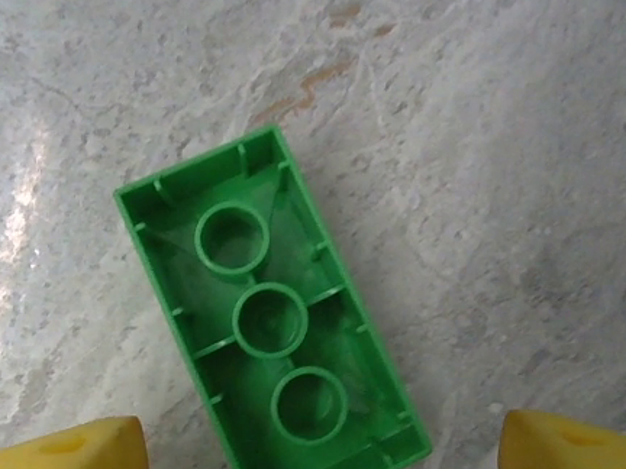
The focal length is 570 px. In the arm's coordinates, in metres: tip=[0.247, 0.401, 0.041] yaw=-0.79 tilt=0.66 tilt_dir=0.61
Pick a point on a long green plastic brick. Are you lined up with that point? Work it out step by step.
Long green plastic brick: at (291, 368)
Where the gripper would land if lowered vertically: (317, 434)
Offset right in the image ≈ -0.004 m
Offset up in the image ≈ 0.011 m
Image right, in the arm's axes = (cos(yaw), sin(yaw)) = (cos(-0.79), sin(-0.79)) = (0.704, -0.710)
Image up, in the arm's axes = (-sin(yaw), cos(yaw)) = (0.710, 0.704)
Move = offset right × image right + offset up × image up = -0.004 × (0.704, -0.710) + 0.011 × (0.710, 0.704) = (0.005, 0.011) m
Target = tip + move = (0.247, 0.401) + (0.005, 0.011) = (0.252, 0.412) m
Length of the move = √(0.005² + 0.011²) = 0.012 m
Lined up (within 0.02 m)? 0.012 < 0.02, so yes
